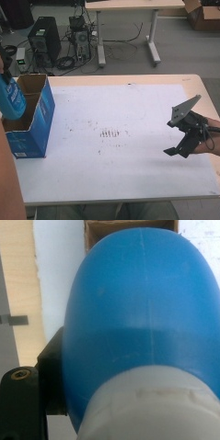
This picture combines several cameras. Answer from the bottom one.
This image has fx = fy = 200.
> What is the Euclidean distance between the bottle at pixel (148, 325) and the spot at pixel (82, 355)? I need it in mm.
24 millimetres.
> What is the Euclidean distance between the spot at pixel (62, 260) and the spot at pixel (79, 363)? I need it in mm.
362 millimetres.
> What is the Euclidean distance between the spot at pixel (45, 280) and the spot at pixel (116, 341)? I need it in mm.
378 millimetres.
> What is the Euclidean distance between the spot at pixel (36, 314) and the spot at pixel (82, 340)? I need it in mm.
397 millimetres.
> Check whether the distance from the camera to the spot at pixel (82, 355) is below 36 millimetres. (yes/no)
No.
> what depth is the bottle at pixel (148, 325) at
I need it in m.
0.064 metres.
